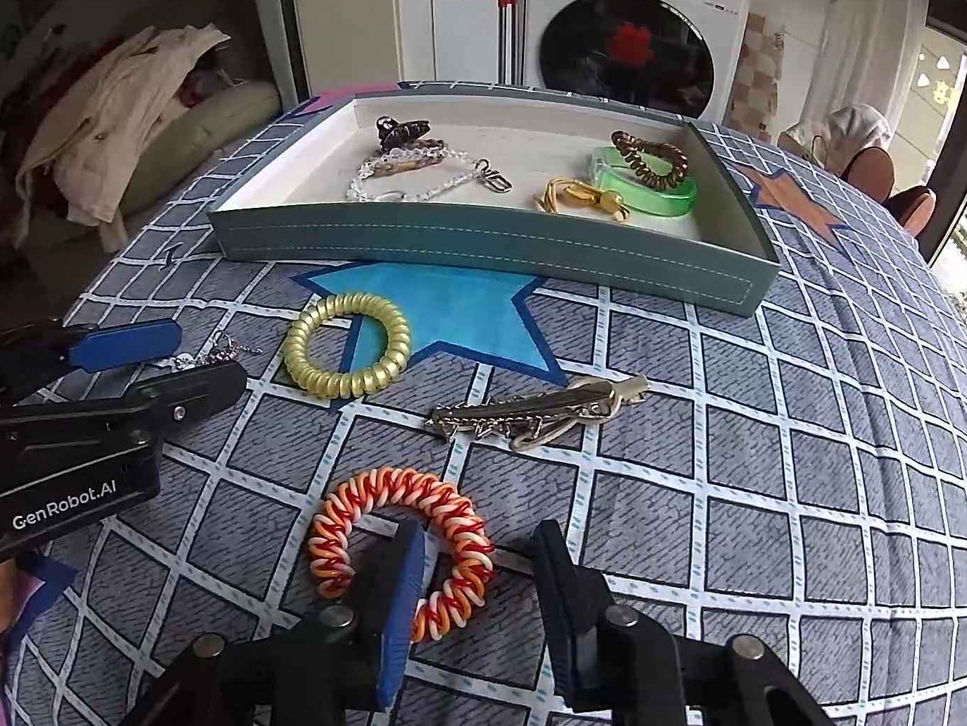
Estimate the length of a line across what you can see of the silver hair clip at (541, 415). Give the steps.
Physical size ≈ 1.7 cm
Edge pixels: (537, 394), (547, 443)
Size in the image = √((547 − 537)² + (443 − 394)²) = 50 px
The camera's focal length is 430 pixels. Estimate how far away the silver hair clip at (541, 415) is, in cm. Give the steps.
Depth = focal length × physical size / size in the image = 430 × 1.7 / 50 = 14.6 cm
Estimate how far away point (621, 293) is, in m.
0.186
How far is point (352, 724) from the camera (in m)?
0.098
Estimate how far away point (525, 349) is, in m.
0.167
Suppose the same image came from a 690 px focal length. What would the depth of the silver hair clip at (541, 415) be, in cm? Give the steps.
Depth = focal length × physical size / size in the image = 690 × 1.7 / 50 = 23.5 cm
